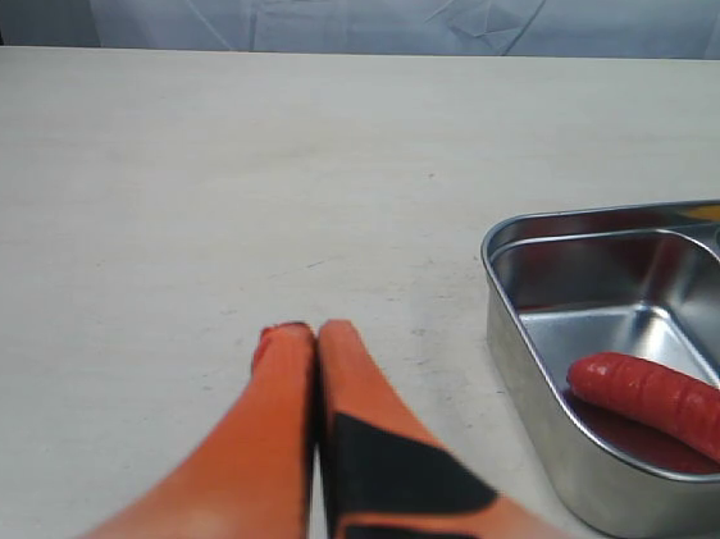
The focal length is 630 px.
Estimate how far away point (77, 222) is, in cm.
42.6
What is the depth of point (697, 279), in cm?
33.6
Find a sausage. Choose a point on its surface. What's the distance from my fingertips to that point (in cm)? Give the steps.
Where the fingertips would meet: at (317, 371), depth ≈ 12.0 cm
Sausage: at (652, 394), depth ≈ 28.4 cm
Ahead = object depth − fingertip depth = 28.4 − 12.0 = 16.4 cm
Right of the fingertips ≈ 15.2 cm
Down from the fingertips ≈ 5.4 cm
Straight-line distance = √(ahead² + right² + down²) = √(16.4² + 15.2² + 5.4²) = 23.0 cm
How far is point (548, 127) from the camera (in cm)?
53.4
